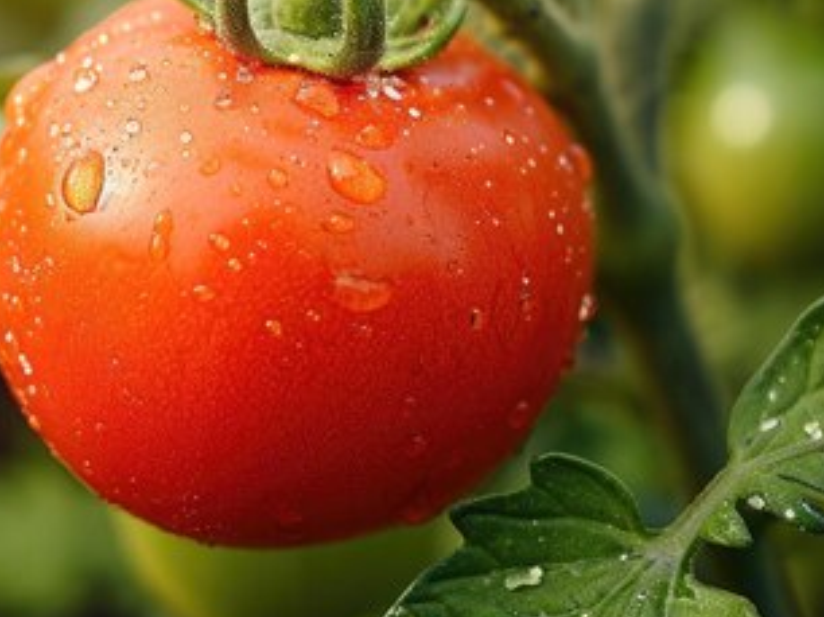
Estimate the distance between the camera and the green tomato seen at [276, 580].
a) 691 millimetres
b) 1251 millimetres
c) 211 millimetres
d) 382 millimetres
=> d
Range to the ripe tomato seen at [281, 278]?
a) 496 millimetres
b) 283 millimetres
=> b
